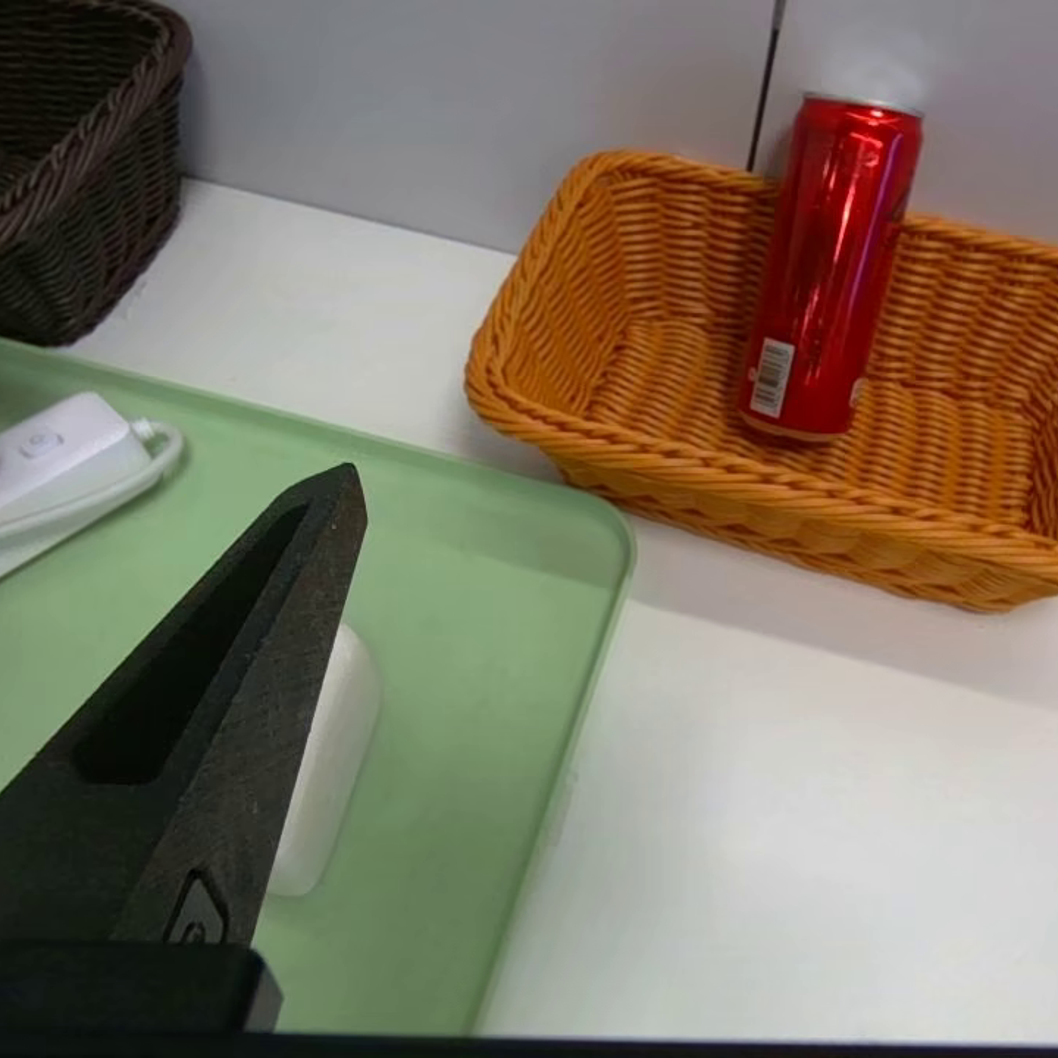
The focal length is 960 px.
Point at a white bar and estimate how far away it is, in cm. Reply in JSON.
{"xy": [328, 764], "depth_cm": 35.0}
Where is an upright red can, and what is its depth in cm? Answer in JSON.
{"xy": [826, 263], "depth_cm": 42.0}
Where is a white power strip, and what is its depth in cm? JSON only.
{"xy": [37, 456], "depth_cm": 41.2}
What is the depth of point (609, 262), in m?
0.50
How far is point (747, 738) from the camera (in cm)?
39.8
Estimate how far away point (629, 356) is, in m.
0.51
